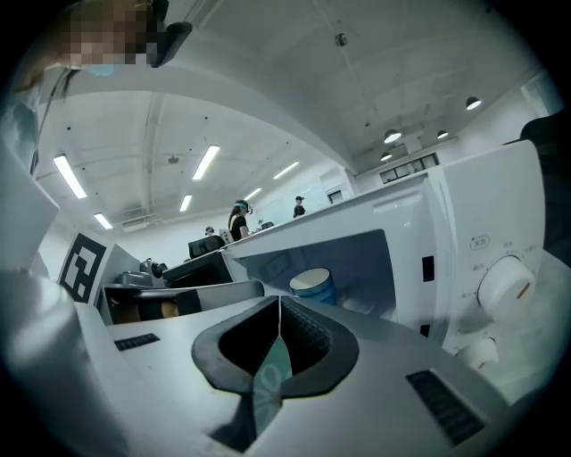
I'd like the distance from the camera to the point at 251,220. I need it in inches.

234.2 in

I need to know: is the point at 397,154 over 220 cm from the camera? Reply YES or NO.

YES

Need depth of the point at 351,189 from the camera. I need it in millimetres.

4443 mm

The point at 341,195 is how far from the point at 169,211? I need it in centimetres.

660.0 cm

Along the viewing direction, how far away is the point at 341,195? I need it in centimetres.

469.9 cm

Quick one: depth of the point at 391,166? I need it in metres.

4.490 m

